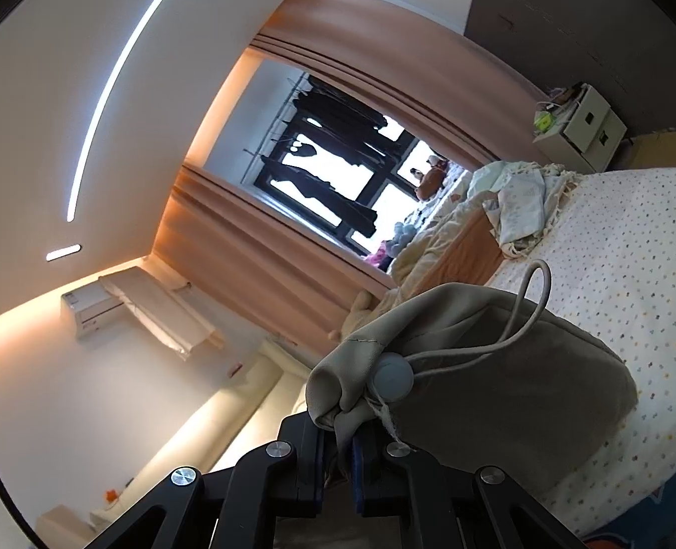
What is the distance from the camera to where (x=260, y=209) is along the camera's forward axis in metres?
1.99

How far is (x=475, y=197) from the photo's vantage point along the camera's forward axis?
44.55 inches

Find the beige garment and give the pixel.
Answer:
(504, 382)

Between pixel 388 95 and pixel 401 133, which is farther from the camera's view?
pixel 401 133

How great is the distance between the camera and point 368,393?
3.44 inches

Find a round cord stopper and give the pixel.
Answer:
[393, 378]

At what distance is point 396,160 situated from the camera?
2.60m

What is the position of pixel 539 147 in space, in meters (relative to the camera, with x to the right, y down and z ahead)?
(1.158, -0.777, 1.388)

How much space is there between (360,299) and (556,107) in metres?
1.74

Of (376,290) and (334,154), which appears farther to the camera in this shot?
(334,154)

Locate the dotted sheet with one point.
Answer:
(654, 277)

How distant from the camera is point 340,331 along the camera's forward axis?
6.838ft

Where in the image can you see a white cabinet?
[584,122]

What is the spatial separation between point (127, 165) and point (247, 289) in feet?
4.13

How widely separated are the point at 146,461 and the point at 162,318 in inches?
35.95

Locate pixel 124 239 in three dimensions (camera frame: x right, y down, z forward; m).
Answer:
(-1.547, -0.305, 1.834)

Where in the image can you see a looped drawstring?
(529,307)

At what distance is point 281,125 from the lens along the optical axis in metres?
2.35

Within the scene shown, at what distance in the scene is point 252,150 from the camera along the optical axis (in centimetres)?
250.9

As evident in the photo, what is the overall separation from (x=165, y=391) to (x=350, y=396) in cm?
190.8

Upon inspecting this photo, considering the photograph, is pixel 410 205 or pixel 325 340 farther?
pixel 410 205

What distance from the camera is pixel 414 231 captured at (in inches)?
86.36
